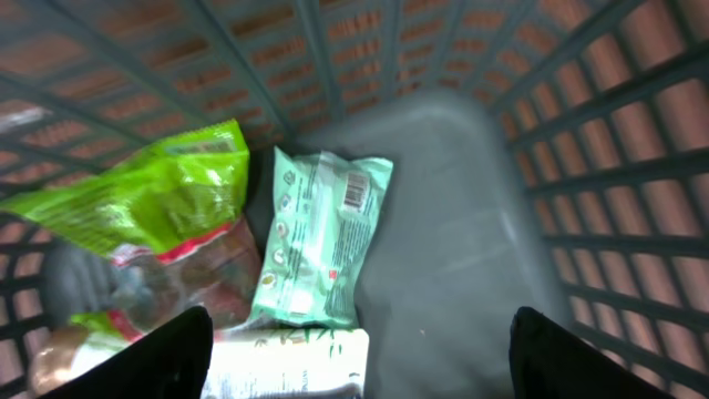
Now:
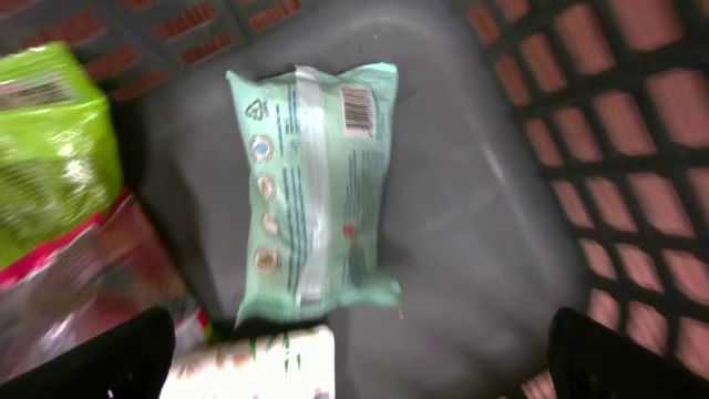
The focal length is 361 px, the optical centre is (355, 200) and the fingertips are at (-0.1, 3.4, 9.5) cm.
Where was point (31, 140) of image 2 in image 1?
[201, 172]
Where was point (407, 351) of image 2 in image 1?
[420, 359]
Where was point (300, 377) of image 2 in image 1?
[339, 361]
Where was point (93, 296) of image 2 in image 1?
[219, 278]
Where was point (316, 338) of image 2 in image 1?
[353, 335]
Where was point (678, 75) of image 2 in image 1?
[627, 189]
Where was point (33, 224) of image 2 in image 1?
[187, 224]
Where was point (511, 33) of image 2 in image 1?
[526, 138]
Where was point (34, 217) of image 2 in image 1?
[189, 220]
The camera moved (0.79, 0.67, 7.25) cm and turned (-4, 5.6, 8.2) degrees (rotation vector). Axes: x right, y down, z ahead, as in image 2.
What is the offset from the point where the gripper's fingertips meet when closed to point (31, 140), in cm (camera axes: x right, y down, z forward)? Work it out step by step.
Same point in image 1: (201, 172)
Lens distortion: small
Corrected for the turn = (201, 172) rotated by (4, -5.6, -8.2) degrees = (152, 171)
Shift in x = 152 - 31 = 121 px
Pixels from centre = 152 - 355 = -203 px
Depth = (focal length * move right - pixels from centre * move ahead) / shift = (361 * 0.79 - (-203) * 7.25) / 121 = (285.19 - (-1471.75)) / 121 = 1756.94 / 121 = 14.5 cm
Right of the camera: about -13.2 cm
Down from the camera: about -2.5 cm
From the fingertips = (right, down, depth) - fingertips = (-13.2, -2.5, 14.5) - (-0.1, 3.4, 9.5) = (-13.1, -5.9, 5.0) cm
If I closed now, would that point be between the fingertips? no
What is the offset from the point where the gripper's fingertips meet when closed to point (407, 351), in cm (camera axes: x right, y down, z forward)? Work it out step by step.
Same point in image 1: (420, 359)
Lens distortion: small
Corrected for the turn = (420, 359) rotated by (4, -5.6, -8.2) degrees = (402, 320)
Shift in y = 320 - 351 = -31 px
Pixels from centre = 320 - 200 = 120 px
Depth = (focal length * move down - pixels from centre * move ahead) / shift = (361 * 0.67 - 120 * 7.25) / (-31) = (241.87 - 870) / (-31) = -628.13 / (-31) = 20.3 cm
Right of the camera = (x - centre x) * depth / focal length = (407 - 355) * 20.3 / 361 = 2.9 cm
Down from the camera = (y - centre y) * depth / focal length = (351 - 200) * 20.3 / 361 = 8.5 cm
From the fingertips = (right, down, depth) - fingertips = (2.9, 8.5, 20.3) - (-0.1, 3.4, 9.5) = (3.0, 5.1, 10.8) cm
If I closed now, would that point be between the fingertips? no
